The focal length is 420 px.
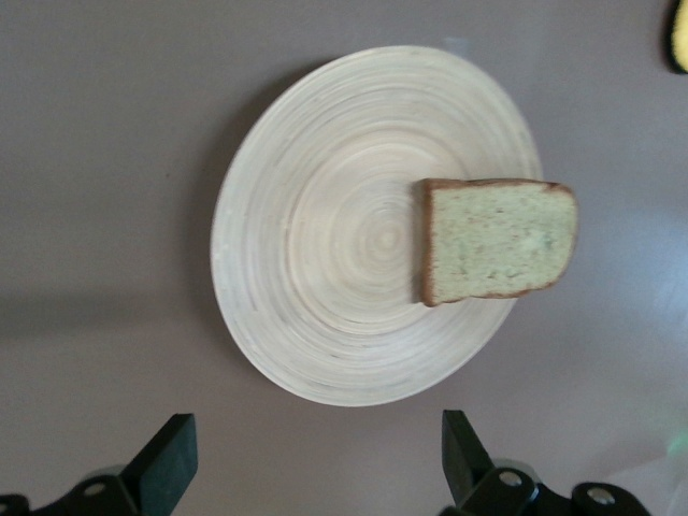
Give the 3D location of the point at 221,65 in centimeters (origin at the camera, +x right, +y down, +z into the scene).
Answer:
(-8.7, -13.7, 28.7)

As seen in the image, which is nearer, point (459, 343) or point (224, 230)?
point (224, 230)

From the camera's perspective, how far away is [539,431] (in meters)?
0.574

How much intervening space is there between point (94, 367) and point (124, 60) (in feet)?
0.722

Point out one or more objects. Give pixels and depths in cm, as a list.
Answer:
- plate (313, 246): 34.5 cm

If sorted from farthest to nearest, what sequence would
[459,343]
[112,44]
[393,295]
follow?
[459,343] > [393,295] > [112,44]

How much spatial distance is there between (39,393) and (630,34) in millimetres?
622

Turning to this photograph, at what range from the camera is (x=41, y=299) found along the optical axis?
286 mm

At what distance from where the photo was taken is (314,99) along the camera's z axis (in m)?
0.288

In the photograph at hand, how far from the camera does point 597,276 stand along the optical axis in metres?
0.519

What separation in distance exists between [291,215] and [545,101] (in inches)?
11.02

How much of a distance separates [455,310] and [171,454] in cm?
33.2

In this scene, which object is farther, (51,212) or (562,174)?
(562,174)

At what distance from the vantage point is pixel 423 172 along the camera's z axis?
36.5cm

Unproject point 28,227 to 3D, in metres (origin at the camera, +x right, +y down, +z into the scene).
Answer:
(-0.209, -0.023, 0.270)

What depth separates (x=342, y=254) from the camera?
0.361 m

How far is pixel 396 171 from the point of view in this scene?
35.6cm

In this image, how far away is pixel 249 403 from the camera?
0.382 m
